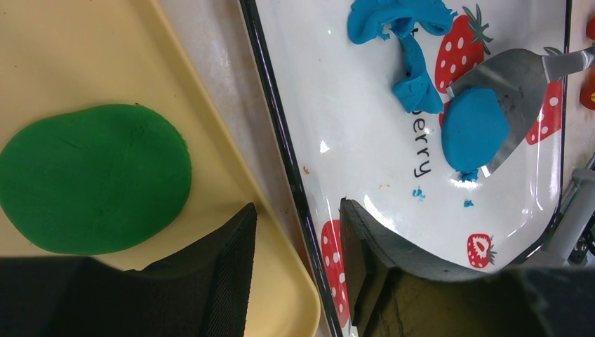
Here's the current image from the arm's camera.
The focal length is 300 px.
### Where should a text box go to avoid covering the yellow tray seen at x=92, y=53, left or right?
Right.

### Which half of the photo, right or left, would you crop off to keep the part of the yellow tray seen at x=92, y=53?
Right.

